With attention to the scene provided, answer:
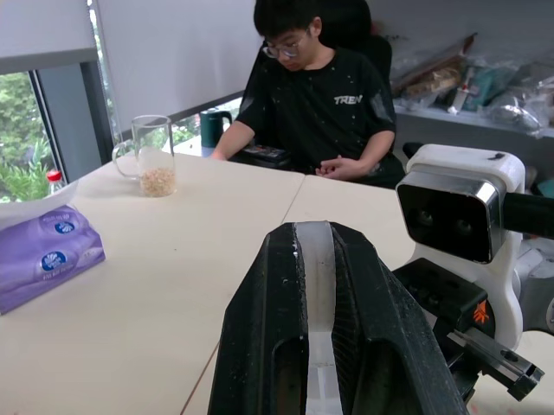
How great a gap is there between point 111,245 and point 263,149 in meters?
0.645

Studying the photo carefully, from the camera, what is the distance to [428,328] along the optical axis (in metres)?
0.063

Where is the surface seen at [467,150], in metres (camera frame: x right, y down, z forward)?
(0.086, -0.028, 0.153)

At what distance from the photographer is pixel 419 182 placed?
0.153m

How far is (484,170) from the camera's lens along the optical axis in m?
0.138

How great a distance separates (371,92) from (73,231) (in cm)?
96.1

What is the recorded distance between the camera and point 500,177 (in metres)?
0.136

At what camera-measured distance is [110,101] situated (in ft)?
2.924

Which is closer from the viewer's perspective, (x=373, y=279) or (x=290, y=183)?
(x=373, y=279)

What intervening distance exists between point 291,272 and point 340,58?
1.125 m

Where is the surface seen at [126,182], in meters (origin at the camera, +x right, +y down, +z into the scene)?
(-0.266, -0.049, 0.599)

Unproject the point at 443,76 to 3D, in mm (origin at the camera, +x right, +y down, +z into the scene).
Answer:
(676, -549, 1376)

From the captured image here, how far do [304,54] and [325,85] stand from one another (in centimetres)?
11.4

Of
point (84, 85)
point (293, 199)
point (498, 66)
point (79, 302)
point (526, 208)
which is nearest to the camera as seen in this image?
point (526, 208)

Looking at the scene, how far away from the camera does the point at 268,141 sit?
1127mm

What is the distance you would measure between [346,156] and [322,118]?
5.55 inches

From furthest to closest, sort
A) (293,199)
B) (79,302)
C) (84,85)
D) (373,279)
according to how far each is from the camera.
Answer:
(84,85) > (293,199) > (79,302) > (373,279)

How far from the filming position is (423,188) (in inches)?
5.92

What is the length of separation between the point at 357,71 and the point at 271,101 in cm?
28.6

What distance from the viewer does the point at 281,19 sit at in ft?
3.038

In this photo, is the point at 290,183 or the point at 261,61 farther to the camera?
the point at 261,61

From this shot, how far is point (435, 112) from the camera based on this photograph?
1.396 metres

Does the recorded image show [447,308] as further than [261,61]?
No
